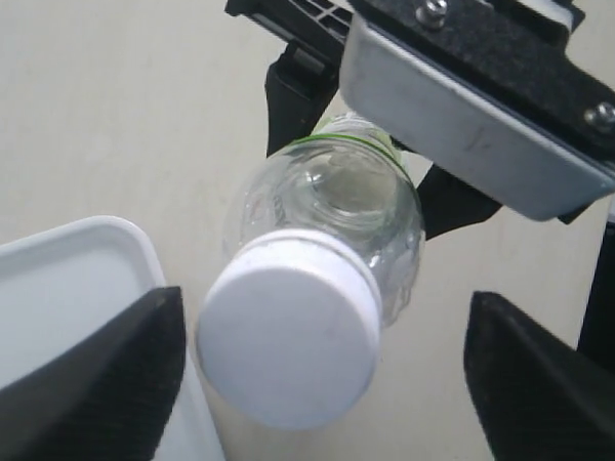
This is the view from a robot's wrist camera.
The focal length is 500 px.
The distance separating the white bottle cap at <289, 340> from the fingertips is 2 cm.
